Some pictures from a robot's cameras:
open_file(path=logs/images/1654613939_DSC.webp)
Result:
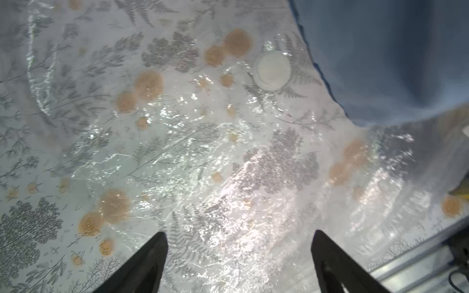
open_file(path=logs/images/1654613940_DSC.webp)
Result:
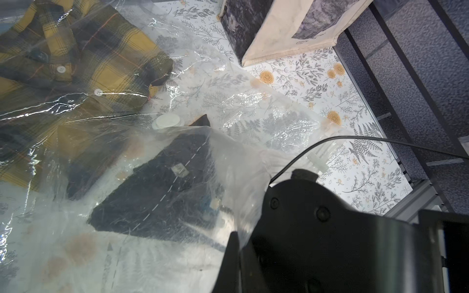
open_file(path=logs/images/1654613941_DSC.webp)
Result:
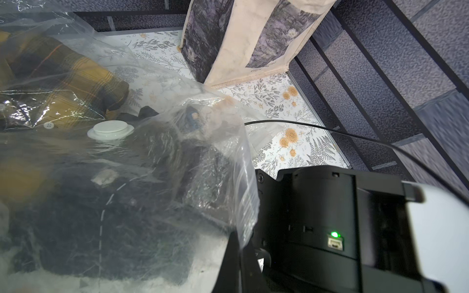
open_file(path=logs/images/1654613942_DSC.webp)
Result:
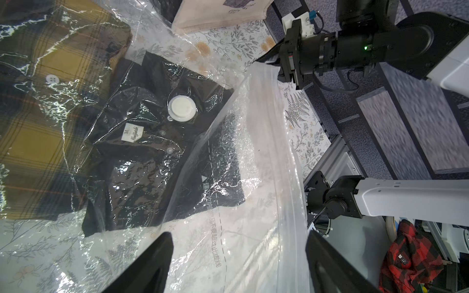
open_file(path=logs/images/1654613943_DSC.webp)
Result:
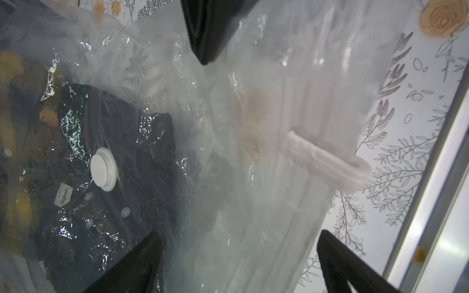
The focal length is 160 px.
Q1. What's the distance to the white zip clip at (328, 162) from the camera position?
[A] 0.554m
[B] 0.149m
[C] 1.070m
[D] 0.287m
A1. B

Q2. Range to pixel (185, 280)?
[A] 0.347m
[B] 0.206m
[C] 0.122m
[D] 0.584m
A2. B

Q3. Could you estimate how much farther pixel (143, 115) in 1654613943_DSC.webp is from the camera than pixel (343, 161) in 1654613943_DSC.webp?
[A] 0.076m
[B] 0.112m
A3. A

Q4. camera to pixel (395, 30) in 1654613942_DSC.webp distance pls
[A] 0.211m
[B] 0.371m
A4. A

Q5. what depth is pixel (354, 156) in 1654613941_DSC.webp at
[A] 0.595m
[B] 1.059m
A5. A

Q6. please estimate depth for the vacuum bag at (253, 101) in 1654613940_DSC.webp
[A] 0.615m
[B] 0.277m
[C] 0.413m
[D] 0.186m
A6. C

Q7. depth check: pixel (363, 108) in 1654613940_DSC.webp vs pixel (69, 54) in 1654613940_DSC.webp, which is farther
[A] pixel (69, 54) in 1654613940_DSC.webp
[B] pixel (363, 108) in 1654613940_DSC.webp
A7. B

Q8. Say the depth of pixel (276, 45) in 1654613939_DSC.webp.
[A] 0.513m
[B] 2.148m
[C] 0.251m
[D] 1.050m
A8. C

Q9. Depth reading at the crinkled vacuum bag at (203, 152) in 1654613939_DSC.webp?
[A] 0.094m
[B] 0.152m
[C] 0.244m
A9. C

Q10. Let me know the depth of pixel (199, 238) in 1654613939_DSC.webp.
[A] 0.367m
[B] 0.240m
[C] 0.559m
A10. B

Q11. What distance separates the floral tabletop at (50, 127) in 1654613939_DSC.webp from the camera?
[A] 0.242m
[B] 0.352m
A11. A

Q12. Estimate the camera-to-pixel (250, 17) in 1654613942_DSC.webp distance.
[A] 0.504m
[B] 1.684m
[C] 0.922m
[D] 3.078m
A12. A

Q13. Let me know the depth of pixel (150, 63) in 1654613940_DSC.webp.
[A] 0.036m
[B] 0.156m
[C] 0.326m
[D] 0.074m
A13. C

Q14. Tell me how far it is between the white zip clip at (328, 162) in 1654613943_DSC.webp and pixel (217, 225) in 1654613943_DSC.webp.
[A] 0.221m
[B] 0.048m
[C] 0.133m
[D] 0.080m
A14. C

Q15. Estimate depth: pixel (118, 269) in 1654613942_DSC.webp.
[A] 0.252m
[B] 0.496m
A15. A

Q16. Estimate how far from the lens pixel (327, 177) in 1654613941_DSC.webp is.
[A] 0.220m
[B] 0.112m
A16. B

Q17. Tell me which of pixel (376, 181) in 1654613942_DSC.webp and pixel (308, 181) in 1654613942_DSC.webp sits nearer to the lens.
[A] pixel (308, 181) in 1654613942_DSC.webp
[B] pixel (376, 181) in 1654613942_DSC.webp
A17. B

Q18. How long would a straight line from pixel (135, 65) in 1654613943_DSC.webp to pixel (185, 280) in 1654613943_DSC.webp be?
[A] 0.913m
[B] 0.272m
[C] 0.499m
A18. B

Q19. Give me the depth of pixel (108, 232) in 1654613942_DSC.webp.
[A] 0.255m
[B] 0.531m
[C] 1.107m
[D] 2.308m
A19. A

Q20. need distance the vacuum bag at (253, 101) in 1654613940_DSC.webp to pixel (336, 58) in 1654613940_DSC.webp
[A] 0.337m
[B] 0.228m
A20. A

